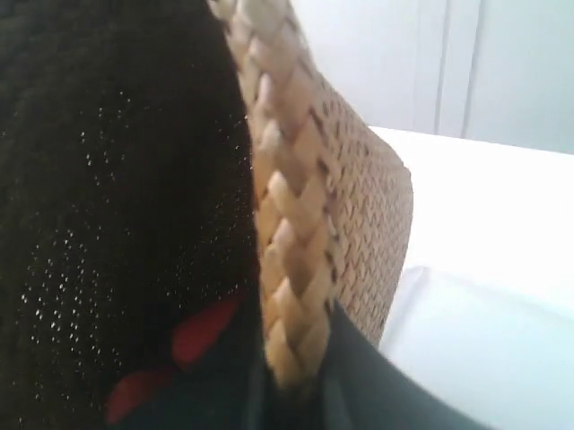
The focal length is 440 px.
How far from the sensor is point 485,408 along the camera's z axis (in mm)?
364

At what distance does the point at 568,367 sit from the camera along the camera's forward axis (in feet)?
1.238

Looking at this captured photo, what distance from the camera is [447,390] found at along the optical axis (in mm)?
380

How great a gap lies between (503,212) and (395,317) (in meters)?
0.198

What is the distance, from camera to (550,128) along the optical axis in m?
0.619

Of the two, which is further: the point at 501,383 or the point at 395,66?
the point at 395,66

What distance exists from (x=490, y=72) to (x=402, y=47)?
0.133 meters

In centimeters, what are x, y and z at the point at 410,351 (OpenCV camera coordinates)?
(11.5, 14.3, 41.1)

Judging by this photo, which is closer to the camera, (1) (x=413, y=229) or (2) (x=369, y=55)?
(1) (x=413, y=229)

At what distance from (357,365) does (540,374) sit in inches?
15.29

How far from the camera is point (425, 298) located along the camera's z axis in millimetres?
451

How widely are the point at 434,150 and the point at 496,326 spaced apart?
29.2cm

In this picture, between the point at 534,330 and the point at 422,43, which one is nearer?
the point at 534,330

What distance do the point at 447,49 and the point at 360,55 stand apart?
0.476 feet

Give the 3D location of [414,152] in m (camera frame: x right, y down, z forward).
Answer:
(0.186, -0.063, 0.641)

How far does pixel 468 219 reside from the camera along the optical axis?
1.723 feet

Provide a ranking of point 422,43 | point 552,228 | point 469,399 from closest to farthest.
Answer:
point 469,399, point 552,228, point 422,43

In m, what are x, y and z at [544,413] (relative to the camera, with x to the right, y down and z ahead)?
(0.206, 0.173, 0.353)

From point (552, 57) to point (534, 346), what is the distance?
371 millimetres

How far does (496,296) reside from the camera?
1.448 ft

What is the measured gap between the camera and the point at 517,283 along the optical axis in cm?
44.9

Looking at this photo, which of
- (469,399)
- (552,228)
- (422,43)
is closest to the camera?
(469,399)

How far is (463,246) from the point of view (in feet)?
1.624
